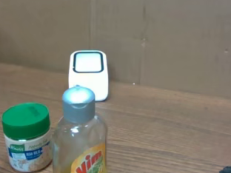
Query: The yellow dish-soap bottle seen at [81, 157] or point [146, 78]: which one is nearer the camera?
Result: the yellow dish-soap bottle seen at [81, 157]
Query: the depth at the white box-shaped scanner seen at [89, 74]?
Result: 54.6 cm
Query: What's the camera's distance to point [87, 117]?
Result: 22.2 cm
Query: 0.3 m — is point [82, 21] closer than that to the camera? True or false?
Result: false
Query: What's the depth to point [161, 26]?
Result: 58.5 cm
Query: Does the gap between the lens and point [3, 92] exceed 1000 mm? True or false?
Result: false
